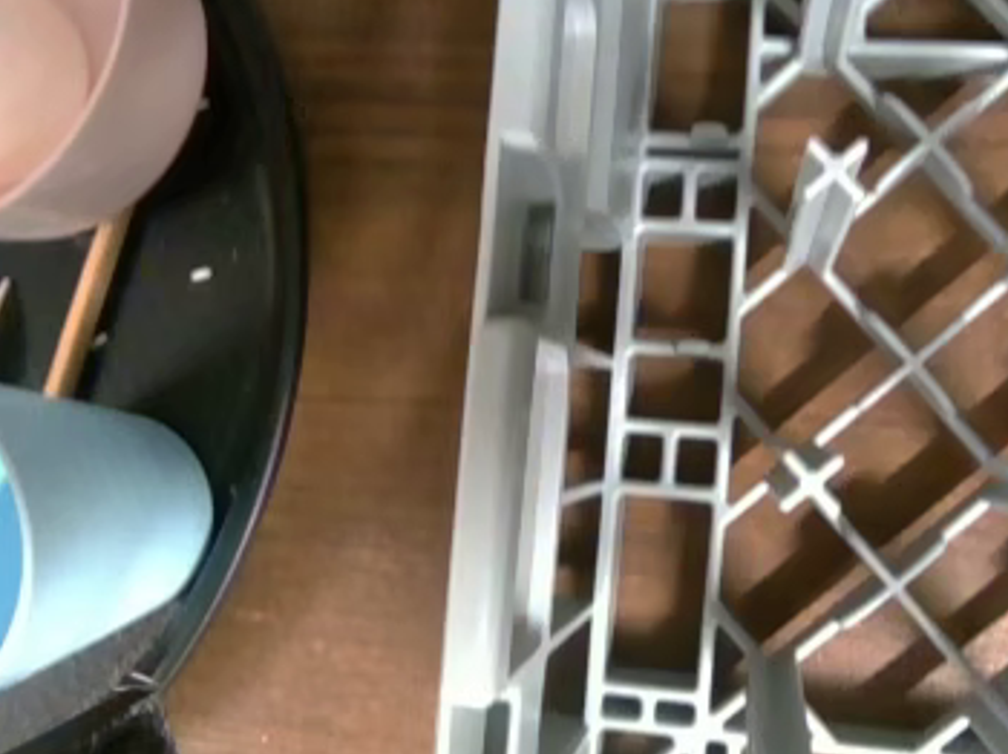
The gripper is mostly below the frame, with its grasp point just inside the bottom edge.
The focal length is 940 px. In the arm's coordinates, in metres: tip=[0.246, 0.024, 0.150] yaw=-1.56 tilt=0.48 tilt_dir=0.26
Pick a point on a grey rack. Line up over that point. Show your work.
Grey rack: at (684, 461)
Going straight down, the gripper lands at: (695, 553)
Gap right in the image: about -0.003 m
Gap up in the image: about 0.025 m
Image right, in the arm's axes = (cos(yaw), sin(yaw)) = (cos(-1.56), sin(-1.56)) = (0.011, -1.000)
Image up, in the arm's axes = (-sin(yaw), cos(yaw)) = (1.000, 0.011)
Move = gap right * image right + gap up * image up = -0.003 * (0.011, -1.000) + 0.025 * (1.000, 0.011) = (0.025, 0.003) m
Goal = tip + move = (0.246, 0.024) + (0.025, 0.003) = (0.271, 0.027) m
Length of the move = sqrt(0.025^2 + 0.003^2) = 0.025 m
Lined up to begin with (within 0.02 m)? 0.025 >= 0.02, so no
